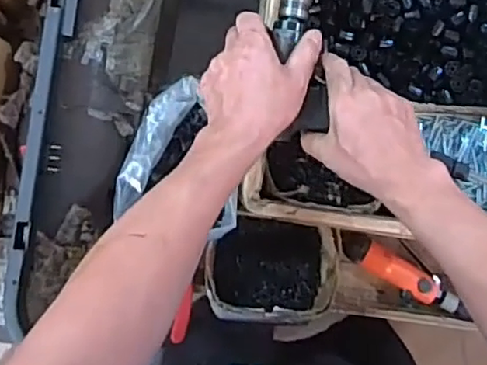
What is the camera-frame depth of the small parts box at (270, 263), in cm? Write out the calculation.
Opposite edges: (203, 270), (336, 270)
Physical size parallel to the image plane ~ 17.3 cm
Size in pixels = 336 - 203 = 133 px
Focal length ~ 620 px
Distance = focal length * physical size / size in pixels = 620 * 17.3 / 133 = 80.6 cm
